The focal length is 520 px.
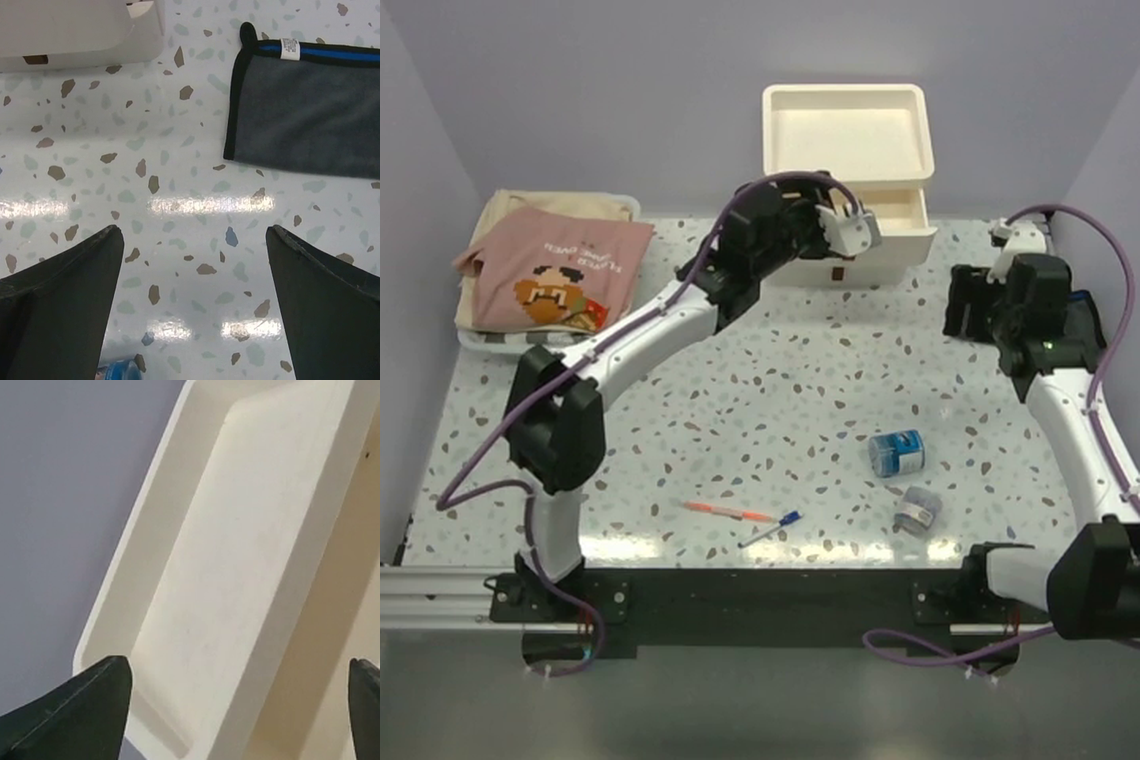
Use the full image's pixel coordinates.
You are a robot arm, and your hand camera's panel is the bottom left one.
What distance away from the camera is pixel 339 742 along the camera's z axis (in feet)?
0.976

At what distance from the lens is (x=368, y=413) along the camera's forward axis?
0.268 metres

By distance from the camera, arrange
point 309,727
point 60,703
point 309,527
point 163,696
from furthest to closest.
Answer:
1. point 163,696
2. point 309,727
3. point 309,527
4. point 60,703

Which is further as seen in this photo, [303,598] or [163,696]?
[163,696]

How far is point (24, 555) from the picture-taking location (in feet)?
1.360

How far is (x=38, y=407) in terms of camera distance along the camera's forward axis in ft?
1.326

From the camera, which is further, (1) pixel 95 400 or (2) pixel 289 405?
(1) pixel 95 400

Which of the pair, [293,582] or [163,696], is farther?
[163,696]

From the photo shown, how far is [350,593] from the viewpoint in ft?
1.090

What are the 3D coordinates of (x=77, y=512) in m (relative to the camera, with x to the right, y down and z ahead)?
(-0.087, -0.044, 0.424)

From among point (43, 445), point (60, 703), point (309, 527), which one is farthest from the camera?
point (43, 445)

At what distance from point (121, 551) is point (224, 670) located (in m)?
0.162

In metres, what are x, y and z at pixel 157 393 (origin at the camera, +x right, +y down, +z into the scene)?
(-0.026, -0.143, 0.430)

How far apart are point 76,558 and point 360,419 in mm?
251

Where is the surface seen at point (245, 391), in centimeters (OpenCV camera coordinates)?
(4.3, -13.5, 39.3)

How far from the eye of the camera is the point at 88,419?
1.365ft

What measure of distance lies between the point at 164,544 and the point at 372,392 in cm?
21.0

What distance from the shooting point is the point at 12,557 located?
1.350ft

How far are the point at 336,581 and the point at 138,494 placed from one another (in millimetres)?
184

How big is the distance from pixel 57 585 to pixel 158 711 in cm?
14.0

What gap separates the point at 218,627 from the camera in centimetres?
31.4

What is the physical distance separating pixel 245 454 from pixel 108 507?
0.125 m

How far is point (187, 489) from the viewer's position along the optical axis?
1.398 ft
